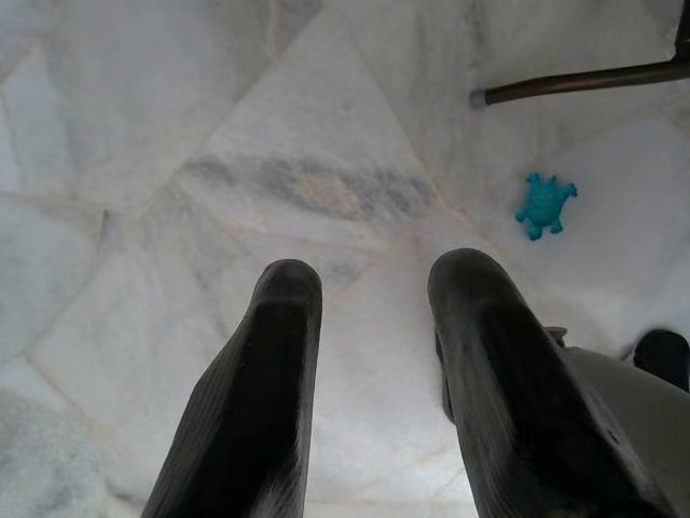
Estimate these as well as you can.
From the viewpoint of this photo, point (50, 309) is 27.7 inches away.
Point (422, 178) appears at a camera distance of 25.0 inches.
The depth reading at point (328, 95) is 25.6 inches.
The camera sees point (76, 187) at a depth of 27.5 inches.
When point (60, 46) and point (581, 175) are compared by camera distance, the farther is point (60, 46).
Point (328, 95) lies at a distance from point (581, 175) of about 14.9 inches.
